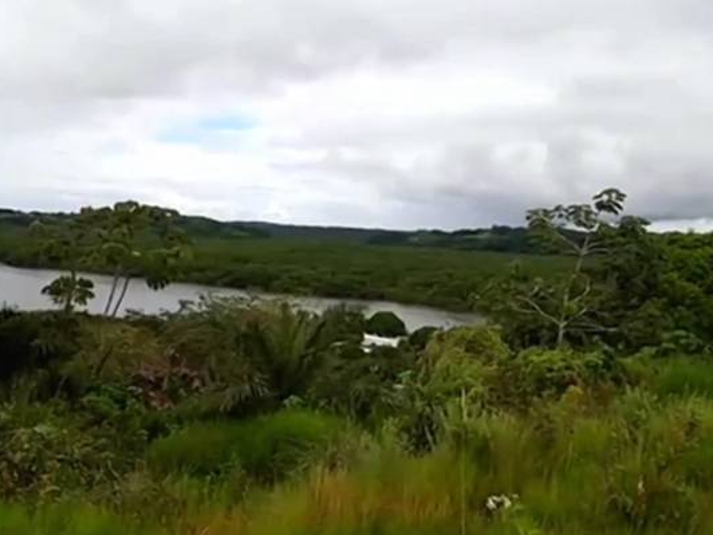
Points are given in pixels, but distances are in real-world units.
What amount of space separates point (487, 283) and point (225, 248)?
49.2 metres

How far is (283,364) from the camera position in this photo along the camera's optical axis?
889 cm

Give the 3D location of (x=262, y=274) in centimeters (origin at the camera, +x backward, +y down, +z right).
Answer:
(-3146, 22, -308)

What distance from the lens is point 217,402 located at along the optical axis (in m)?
8.21

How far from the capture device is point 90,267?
1184cm

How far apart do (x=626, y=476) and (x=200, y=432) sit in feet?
15.4

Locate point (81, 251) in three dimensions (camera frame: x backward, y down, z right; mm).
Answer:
(-11858, -196, -3359)

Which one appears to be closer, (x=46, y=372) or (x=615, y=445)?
(x=615, y=445)

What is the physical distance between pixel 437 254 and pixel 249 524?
63.2 metres

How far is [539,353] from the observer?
7352 millimetres

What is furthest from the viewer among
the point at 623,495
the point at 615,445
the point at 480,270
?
the point at 480,270

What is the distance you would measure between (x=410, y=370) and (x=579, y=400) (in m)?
4.01

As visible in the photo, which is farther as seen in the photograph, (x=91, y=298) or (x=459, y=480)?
(x=91, y=298)

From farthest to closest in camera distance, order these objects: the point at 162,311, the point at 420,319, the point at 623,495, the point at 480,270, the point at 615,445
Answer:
1. the point at 480,270
2. the point at 420,319
3. the point at 162,311
4. the point at 615,445
5. the point at 623,495

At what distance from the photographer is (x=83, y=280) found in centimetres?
1121

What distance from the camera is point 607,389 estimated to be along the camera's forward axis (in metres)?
5.64

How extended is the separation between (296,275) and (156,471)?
27.1m

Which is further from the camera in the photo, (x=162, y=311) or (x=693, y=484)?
(x=162, y=311)

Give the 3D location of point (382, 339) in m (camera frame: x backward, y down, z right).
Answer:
(-15.36, 1.16, 0.42)

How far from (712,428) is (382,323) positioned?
13.5 meters

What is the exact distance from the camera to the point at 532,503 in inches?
135

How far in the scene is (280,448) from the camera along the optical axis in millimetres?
6862

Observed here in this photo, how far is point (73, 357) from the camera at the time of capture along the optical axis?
979 centimetres
